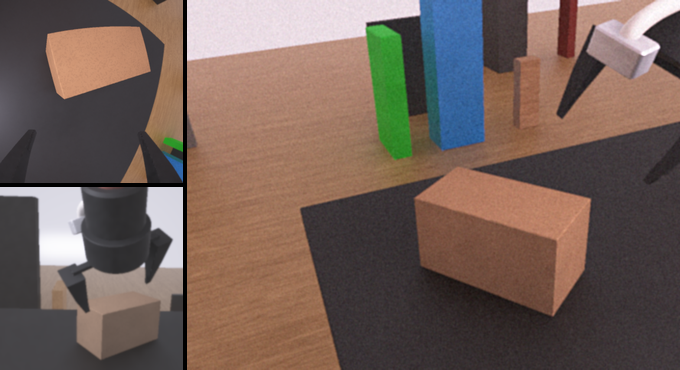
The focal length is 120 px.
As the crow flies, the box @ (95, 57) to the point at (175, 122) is 196.7cm.
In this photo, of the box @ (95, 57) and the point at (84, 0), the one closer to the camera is the box @ (95, 57).
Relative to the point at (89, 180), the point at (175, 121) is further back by 126.0cm.
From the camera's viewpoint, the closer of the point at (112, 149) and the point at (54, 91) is the point at (54, 91).
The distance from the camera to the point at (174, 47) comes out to 137.4cm.
